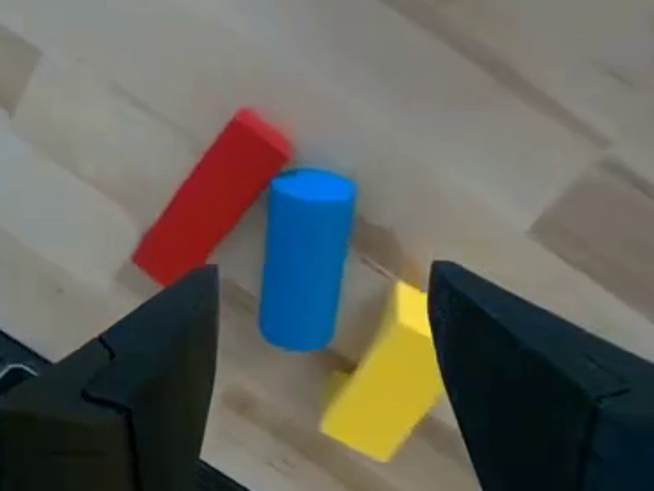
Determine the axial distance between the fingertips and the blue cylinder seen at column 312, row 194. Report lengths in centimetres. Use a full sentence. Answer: Only counting the approach direction, the blue cylinder seen at column 312, row 194 is forward of the fingertip plane by 8.7 centimetres.
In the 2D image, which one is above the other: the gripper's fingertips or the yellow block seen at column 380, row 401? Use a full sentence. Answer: In the 2D image, the gripper's fingertips are above the yellow block seen at column 380, row 401.
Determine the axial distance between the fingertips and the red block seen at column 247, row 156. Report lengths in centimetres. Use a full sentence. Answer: Only counting the approach direction, the red block seen at column 247, row 156 is forward of the fingertip plane by 10.1 centimetres.
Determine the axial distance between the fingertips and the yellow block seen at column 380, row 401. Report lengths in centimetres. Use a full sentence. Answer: Only counting the approach direction, the yellow block seen at column 380, row 401 is forward of the fingertip plane by 7.7 centimetres.
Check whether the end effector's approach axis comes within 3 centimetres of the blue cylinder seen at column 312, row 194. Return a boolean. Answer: true
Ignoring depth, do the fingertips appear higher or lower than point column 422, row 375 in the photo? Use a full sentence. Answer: In the photo, the fingertips appear higher than point column 422, row 375.
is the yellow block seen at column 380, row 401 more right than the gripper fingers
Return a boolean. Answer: true
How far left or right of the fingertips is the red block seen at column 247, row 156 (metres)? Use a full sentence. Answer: For the fingers to line up with the red block seen at column 247, row 156, the hand should shift 0.021 metres left.
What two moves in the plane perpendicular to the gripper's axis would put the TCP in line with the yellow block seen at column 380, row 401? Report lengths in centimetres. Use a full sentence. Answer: To center the yellow block seen at column 380, row 401 on the tool axis, the gripper moves 2.9 centimetres right and 9.4 centimetres down.
